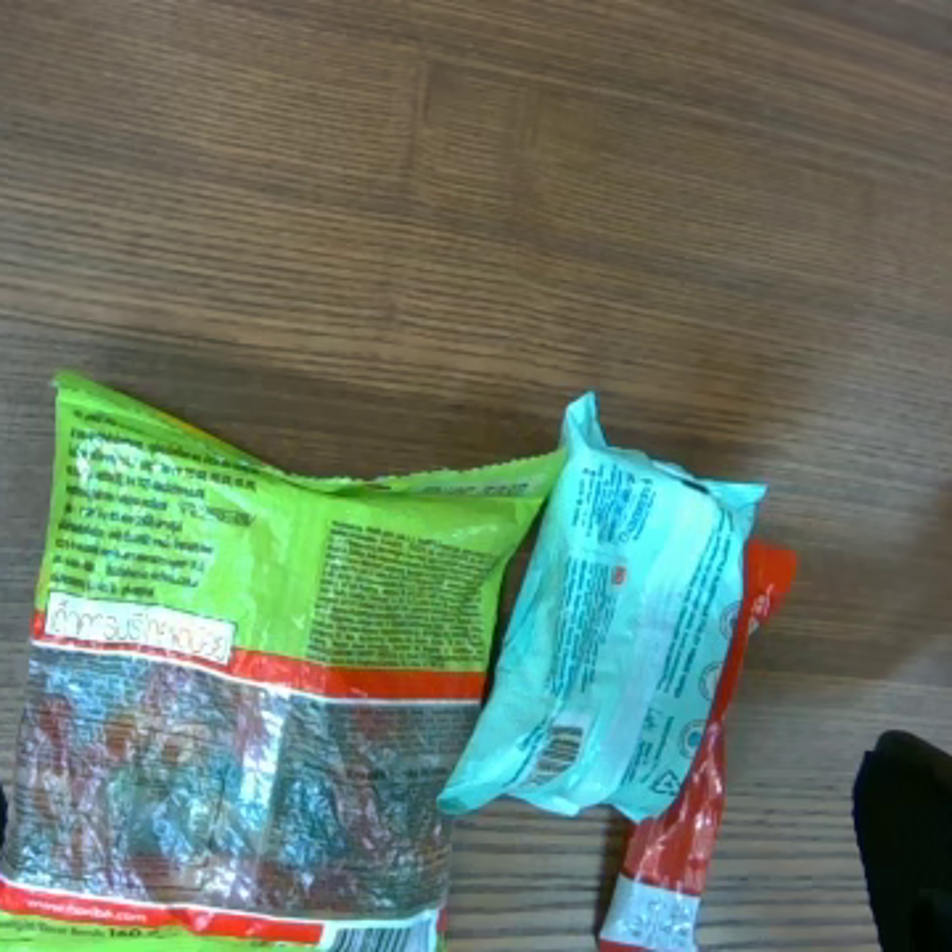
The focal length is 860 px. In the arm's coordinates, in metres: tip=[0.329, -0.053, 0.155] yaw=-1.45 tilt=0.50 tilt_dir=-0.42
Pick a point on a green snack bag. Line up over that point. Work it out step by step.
Green snack bag: at (263, 622)
Going straight down, the gripper lands at: (292, 586)
Offset right in the picture: about -0.007 m
Offset up in the picture: about -0.010 m
Picture right, in the arm's axes = (cos(yaw), sin(yaw)) = (cos(-1.45), sin(-1.45)) = (0.121, -0.993)
Picture up, in the arm's axes = (-sin(yaw), cos(yaw)) = (0.993, 0.121)
Move = offset right * picture right + offset up * picture up = -0.007 * (0.121, -0.993) + (-0.010) * (0.993, 0.121) = (-0.011, 0.006) m
New position = tip + move = (0.329, -0.053) + (-0.011, 0.006) = (0.318, -0.047) m
Distance to move = sqrt((-0.011)^2 + 0.006^2) = 0.013 m
Lined up before moving (within 0.02 m)? 0.013 < 0.02, so yes
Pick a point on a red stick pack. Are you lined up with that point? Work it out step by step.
Red stick pack: at (670, 855)
Going straight down, the gripper lands at: (292, 586)
Offset right in the picture: about 0.126 m
Offset up in the picture: about -0.097 m
Picture right, in the arm's axes = (cos(yaw), sin(yaw)) = (cos(-1.45), sin(-1.45)) = (0.121, -0.993)
Picture up, in the arm's axes = (-sin(yaw), cos(yaw)) = (0.993, 0.121)
Move = offset right * picture right + offset up * picture up = 0.126 * (0.121, -0.993) + (-0.097) * (0.993, 0.121) = (-0.081, -0.137) m
New position = tip + move = (0.329, -0.053) + (-0.081, -0.137) = (0.248, -0.190) m
Distance to move = sqrt((-0.081)^2 + (-0.137)^2) = 0.159 m
Lined up (within 0.02 m)? 0.159 >= 0.02, so no
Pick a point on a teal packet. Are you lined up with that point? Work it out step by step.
Teal packet: at (617, 643)
Going straight down, the gripper lands at: (292, 586)
Offset right in the picture: about 0.093 m
Offset up in the picture: about -0.019 m
Picture right, in the arm's axes = (cos(yaw), sin(yaw)) = (cos(-1.45), sin(-1.45)) = (0.121, -0.993)
Picture up, in the arm's axes = (-sin(yaw), cos(yaw)) = (0.993, 0.121)
Move = offset right * picture right + offset up * picture up = 0.093 * (0.121, -0.993) + (-0.019) * (0.993, 0.121) = (-0.008, -0.095) m
New position = tip + move = (0.329, -0.053) + (-0.008, -0.095) = (0.321, -0.148) m
Distance to move = sqrt((-0.008)^2 + (-0.095)^2) = 0.095 m
Lined up (within 0.02 m)? 0.095 >= 0.02, so no
